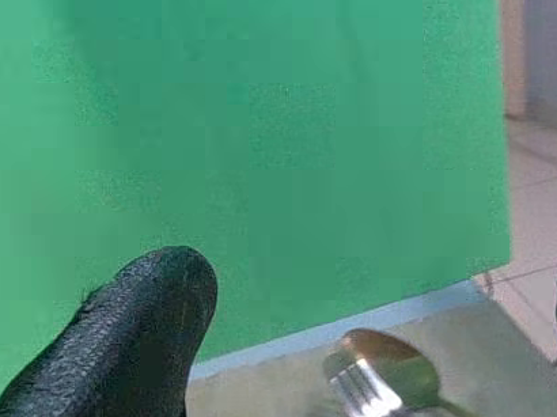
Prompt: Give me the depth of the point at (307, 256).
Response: It's about 0.347 m away.

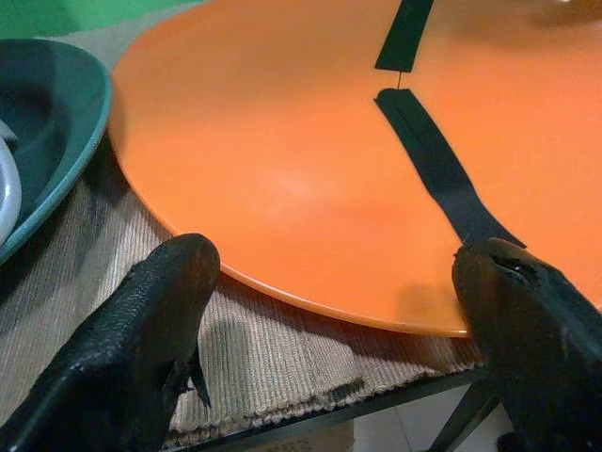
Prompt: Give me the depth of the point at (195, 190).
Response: It's about 0.143 m away.

